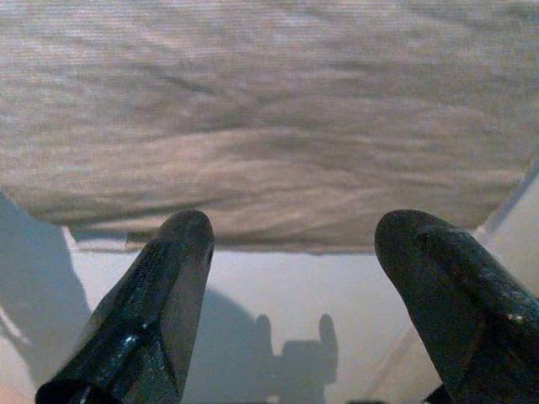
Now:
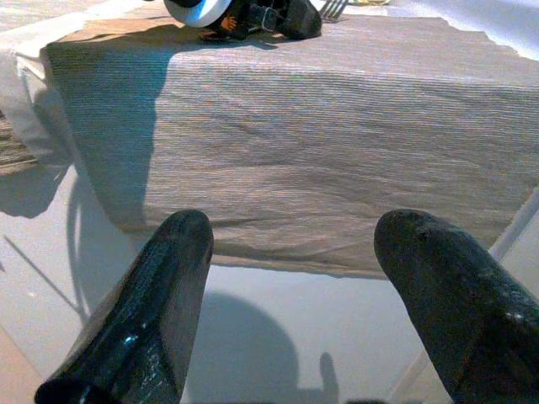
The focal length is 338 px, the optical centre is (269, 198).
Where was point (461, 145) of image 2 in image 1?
[463, 87]
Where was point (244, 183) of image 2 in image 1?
[191, 156]
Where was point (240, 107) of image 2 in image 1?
[169, 51]
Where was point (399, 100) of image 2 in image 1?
[383, 29]
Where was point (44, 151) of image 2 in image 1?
out of view
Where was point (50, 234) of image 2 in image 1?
out of view
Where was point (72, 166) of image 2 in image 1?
out of view
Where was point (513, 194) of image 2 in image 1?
[522, 147]
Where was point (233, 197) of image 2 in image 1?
[180, 175]
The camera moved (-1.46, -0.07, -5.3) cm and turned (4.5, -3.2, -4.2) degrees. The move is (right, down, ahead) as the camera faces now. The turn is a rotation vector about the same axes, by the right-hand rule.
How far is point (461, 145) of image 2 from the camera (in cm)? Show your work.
Match in image 1: (463, 87)
Lens distortion: small
Corrected for the turn = (463, 87) rotated by (-4.5, 3.2, 4.2) degrees = (491, 128)
Parallax in x = 491 - 461 = 30 px
Pixels from centre = 491 - 269 = 222 px
Depth = (focal length * move right - pixels from centre * move ahead) / parallax = (338 * (-1.46) - 222 * (-5.3)) / 30 = (-493.48 - (-1176.6)) / 30 = 683.12 / 30 = 22.8 cm
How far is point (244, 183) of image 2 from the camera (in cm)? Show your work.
Match in image 1: (191, 156)
Lens distortion: small
Corrected for the turn = (191, 156) rotated by (-4.5, 3.2, 4.2) degrees = (213, 178)
Parallax in x = 213 - 244 = -31 px
Pixels from centre = 213 - 269 = -56 px
Depth = (focal length * move right - pixels from centre * move ahead) / parallax = (338 * (-1.46) - (-56) * (-5.3)) / (-31) = (-493.48 - 296.8) / (-31) = -790.28 / (-31) = 25.5 cm
